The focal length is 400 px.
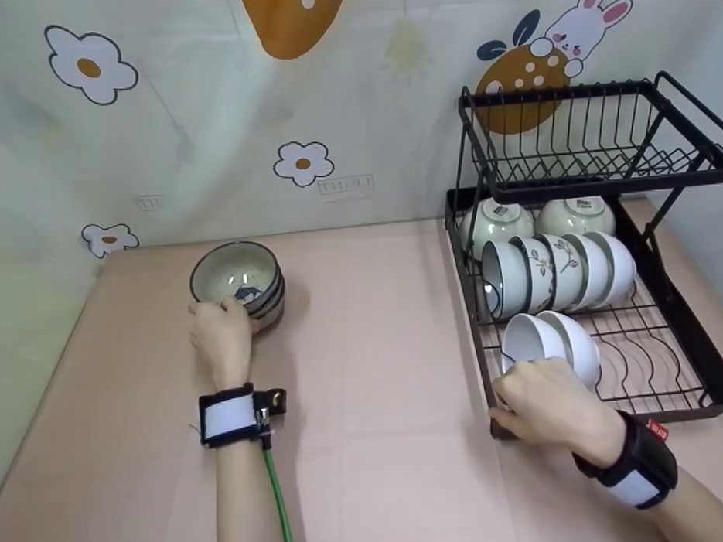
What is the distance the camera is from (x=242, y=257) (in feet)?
2.00

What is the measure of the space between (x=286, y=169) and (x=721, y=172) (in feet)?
1.80

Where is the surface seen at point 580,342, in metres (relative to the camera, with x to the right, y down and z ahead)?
(0.252, 0.083, 0.442)

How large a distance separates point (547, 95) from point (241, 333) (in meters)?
0.48

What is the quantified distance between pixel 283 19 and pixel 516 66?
29.3 centimetres

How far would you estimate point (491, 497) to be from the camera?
17.66 inches

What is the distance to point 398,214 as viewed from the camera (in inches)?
28.63

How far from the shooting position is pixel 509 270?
1.660ft

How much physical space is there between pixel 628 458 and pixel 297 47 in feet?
1.66

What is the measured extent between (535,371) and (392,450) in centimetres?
21.7

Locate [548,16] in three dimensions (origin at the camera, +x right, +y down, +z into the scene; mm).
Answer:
(221, -299, 455)

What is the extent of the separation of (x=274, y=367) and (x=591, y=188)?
46.9 cm

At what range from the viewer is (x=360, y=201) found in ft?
2.28

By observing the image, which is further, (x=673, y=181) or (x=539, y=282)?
(x=539, y=282)

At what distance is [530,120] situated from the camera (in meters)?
0.62

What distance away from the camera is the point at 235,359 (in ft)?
1.51

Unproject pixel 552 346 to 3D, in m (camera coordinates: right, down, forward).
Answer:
(0.217, 0.086, 0.439)

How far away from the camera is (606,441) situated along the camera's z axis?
1.050 feet

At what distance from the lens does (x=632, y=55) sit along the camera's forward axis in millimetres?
505
